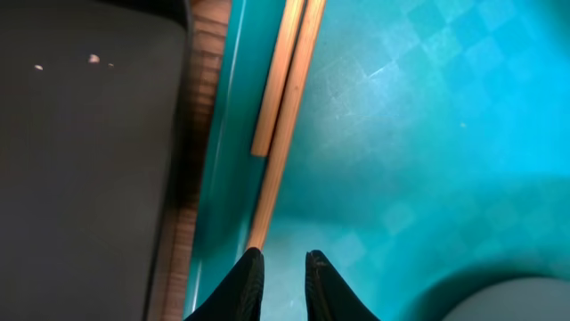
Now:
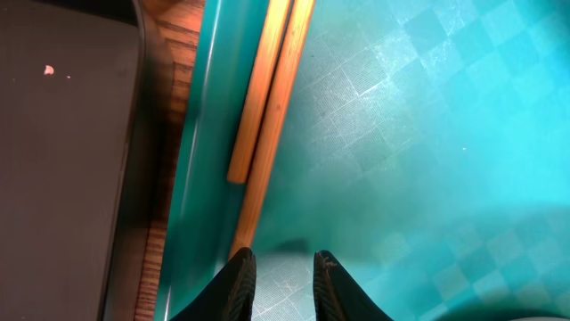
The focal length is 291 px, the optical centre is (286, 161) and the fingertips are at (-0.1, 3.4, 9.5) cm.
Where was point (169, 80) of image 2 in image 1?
[200, 66]
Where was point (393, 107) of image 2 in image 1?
[398, 88]
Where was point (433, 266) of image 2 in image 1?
[435, 232]
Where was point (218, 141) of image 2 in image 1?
[243, 118]
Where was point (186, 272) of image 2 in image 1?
[214, 244]
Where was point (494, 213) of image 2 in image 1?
[491, 185]
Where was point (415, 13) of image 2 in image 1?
[417, 3]
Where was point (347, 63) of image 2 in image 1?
[357, 49]
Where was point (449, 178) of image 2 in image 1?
[449, 153]
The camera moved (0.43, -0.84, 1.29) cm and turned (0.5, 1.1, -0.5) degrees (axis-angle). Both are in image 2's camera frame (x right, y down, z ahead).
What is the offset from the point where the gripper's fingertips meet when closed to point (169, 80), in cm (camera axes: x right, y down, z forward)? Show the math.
Match in image 1: (200, 66)
Lens distortion: small
With the camera's turn undone = (200, 66) rotated by (-0.5, -1.1, 0.5) degrees = (195, 67)
Disparity in x = 195 - 169 = 26 px
Pixels from centre = 195 - 286 = -91 px
Depth = (focal length * move right - pixels from centre * move ahead) / disparity = (291 * 0.43 - (-91) * 1.29) / 26 = (125.13 - (-117.39)) / 26 = 242.52 / 26 = 9.3 cm
Right of the camera = (x - centre x) * depth / focal length = (169 - 286) * 9.3 / 291 = -3.7 cm
Down from the camera = (y - centre y) * depth / focal length = (80 - 161) * 9.3 / 291 = -2.6 cm
From the fingertips = (right, down, depth) - fingertips = (-3.7, -2.6, 9.3) - (-0.1, 3.4, 9.5) = (-3.6, -6.0, -0.2) cm
Between the fingers? no
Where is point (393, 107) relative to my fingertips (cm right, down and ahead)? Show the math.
Match in image 1: (398, 88)
Lens distortion: small
With the camera's turn undone = (398, 88) rotated by (-0.5, -1.1, 0.5) degrees = (392, 92)
Disparity in y = 92 - 107 = -15 px
Pixels from centre = 92 - 161 = -69 px
Depth = (focal length * move down - pixels from centre * move ahead) / disparity = (291 * (-0.84) - (-69) * 1.29) / (-15) = (-244.44 - (-89.01)) / (-15) = -155.43 / (-15) = 10.4 cm
Right of the camera = (x - centre x) * depth / focal length = (393 - 286) * 10.4 / 291 = 3.8 cm
Down from the camera = (y - centre y) * depth / focal length = (107 - 161) * 10.4 / 291 = -1.9 cm
From the fingertips = (right, down, depth) - fingertips = (3.8, -1.9, 10.4) - (-0.1, 3.4, 9.5) = (3.9, -5.3, 0.9) cm
Between the fingers? no
